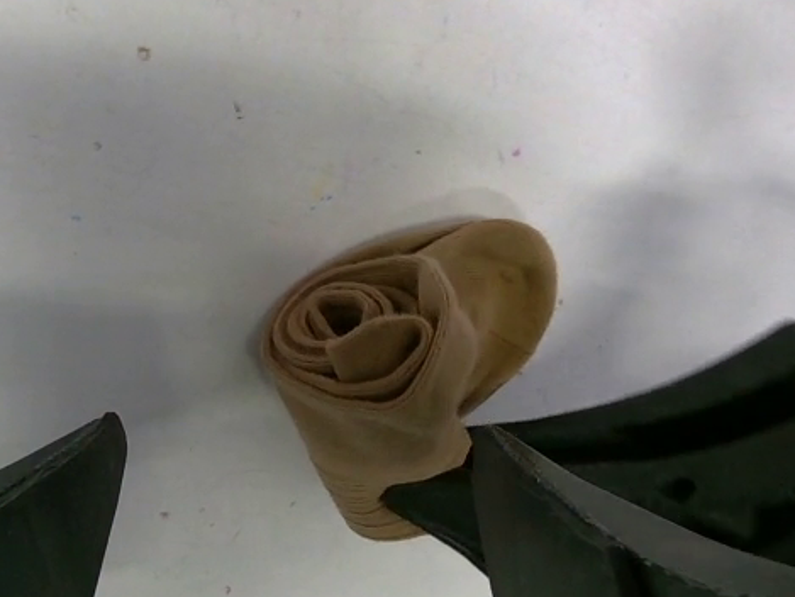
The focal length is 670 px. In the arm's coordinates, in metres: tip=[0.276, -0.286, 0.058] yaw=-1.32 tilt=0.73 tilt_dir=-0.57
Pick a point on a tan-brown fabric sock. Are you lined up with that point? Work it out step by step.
Tan-brown fabric sock: pixel (402, 333)
Where the gripper would land if lowered vertically: (208, 362)
Error right in the picture: about 0.033 m
Error up in the picture: about 0.016 m
Picture right, in the arm's axes = (cos(yaw), sin(yaw)) = (cos(-1.32), sin(-1.32)) = (0.248, -0.969)
Picture up, in the arm's axes = (-sin(yaw), cos(yaw)) = (0.969, 0.248)
Move = error right * picture right + error up * picture up = 0.033 * (0.248, -0.969) + 0.016 * (0.969, 0.248) = (0.024, -0.028) m
New position = tip + move = (0.276, -0.286) + (0.024, -0.028) = (0.300, -0.314) m
Distance to move = sqrt(0.024^2 + (-0.028)^2) = 0.037 m
Lined up (within 0.02 m)? 0.037 >= 0.02, so no
